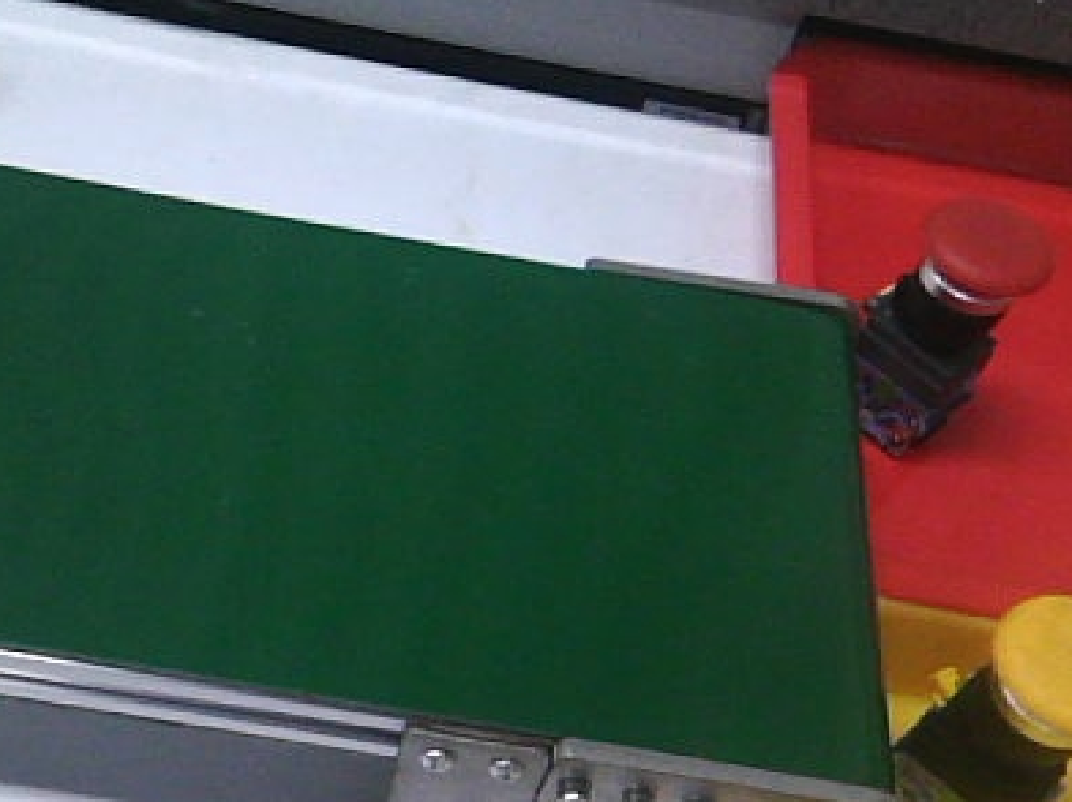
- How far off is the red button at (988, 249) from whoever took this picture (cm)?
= 38.5
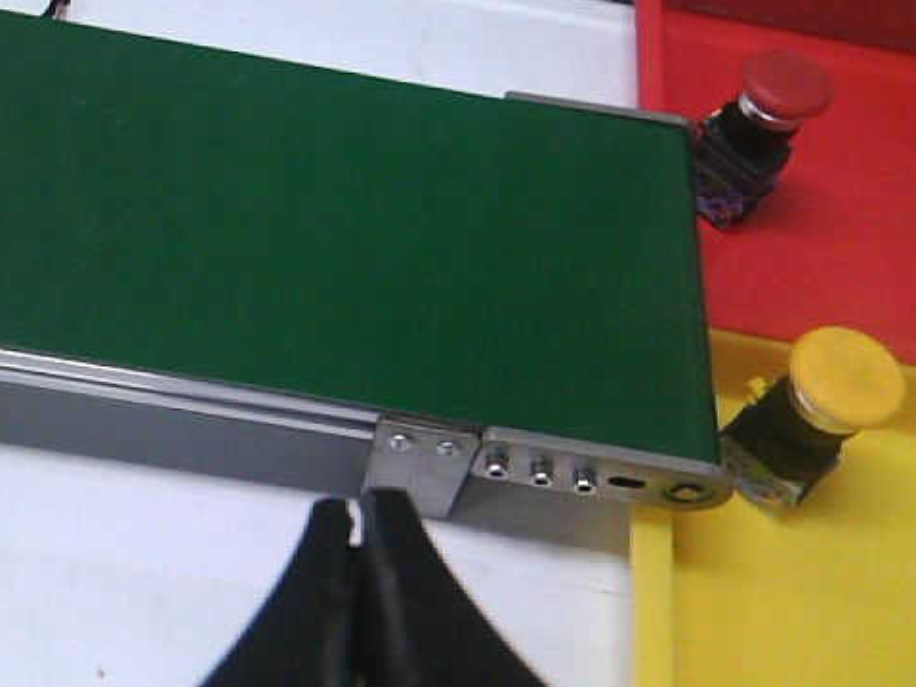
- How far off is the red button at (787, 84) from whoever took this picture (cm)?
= 38.5
